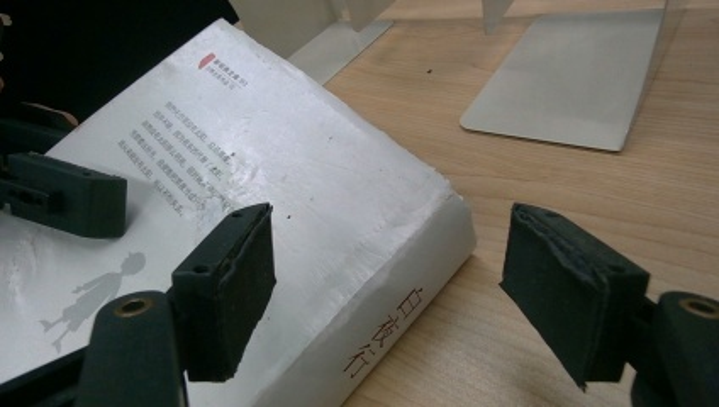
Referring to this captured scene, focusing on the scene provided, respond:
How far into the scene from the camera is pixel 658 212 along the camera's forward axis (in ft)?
0.470

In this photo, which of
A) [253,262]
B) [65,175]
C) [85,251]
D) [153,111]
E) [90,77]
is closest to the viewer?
[253,262]

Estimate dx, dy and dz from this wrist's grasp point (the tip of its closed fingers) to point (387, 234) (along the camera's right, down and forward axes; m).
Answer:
(0.001, 0.005, 0.019)

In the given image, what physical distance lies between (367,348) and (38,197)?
130 millimetres

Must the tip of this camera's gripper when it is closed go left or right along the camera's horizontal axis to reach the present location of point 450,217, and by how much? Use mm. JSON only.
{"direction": "right", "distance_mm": 25}

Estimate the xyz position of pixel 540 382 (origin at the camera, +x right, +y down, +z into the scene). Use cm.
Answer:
(5.9, 5.8, 11.9)

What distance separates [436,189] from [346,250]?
4.1cm

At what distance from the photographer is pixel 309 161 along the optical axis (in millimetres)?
154

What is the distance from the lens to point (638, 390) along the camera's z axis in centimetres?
6.2

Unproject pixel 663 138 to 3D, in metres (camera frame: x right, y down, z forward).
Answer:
(0.137, -0.029, 0.165)

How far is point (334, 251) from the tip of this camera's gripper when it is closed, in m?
0.028

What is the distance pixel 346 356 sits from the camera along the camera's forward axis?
125 mm

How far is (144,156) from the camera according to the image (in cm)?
17.0

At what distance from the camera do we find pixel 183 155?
0.549ft

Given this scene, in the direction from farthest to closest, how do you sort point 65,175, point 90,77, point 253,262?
1. point 90,77
2. point 65,175
3. point 253,262

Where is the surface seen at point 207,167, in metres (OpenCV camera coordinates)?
(-0.067, -0.016, 0.163)

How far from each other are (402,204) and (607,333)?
8.1 centimetres

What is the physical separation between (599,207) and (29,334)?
23.2cm

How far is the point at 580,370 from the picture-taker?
7.0cm

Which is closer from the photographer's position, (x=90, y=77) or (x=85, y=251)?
(x=85, y=251)

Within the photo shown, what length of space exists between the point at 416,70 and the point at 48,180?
23.5 cm

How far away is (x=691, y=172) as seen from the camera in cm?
15.0

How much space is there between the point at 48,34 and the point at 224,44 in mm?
949

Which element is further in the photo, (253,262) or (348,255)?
(348,255)

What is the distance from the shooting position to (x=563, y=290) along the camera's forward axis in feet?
0.243

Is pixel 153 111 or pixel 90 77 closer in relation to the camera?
pixel 153 111

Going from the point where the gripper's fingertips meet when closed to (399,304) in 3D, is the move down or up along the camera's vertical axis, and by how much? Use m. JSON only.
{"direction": "down", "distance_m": 0.030}
